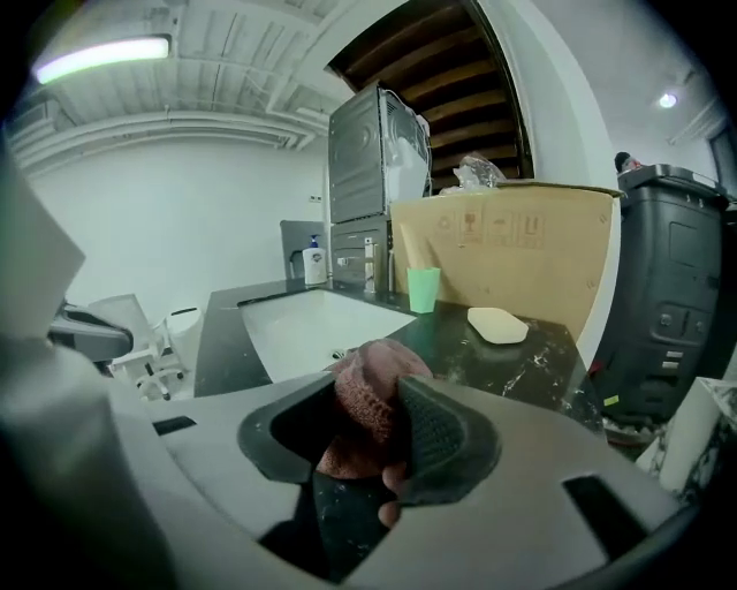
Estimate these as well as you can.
Question: Roughly how far is pixel <287, 180> from pixel <309, 251> in the actual scene?
Answer: 220 centimetres

Question: Roughly how far is pixel <375, 168> from pixel <251, 220> in the actual scene?
Answer: 187 centimetres

Question: Roughly how far is pixel <412, 226> from pixel <451, 161> in the actual scene?
Answer: 183 centimetres

Question: does pixel <375, 168> sit closer to the lens than pixel <309, 251> does
Answer: No

